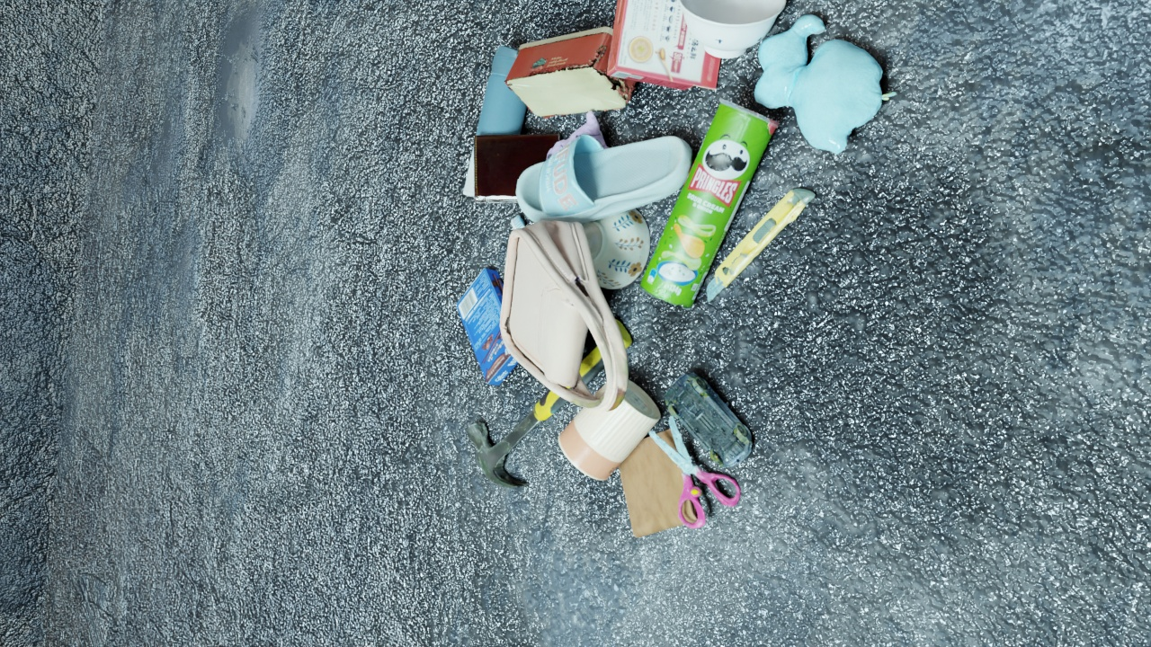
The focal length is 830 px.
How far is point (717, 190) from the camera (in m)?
0.912
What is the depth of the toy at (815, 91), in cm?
87.1
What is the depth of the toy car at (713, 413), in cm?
95.9
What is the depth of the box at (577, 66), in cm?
107.2
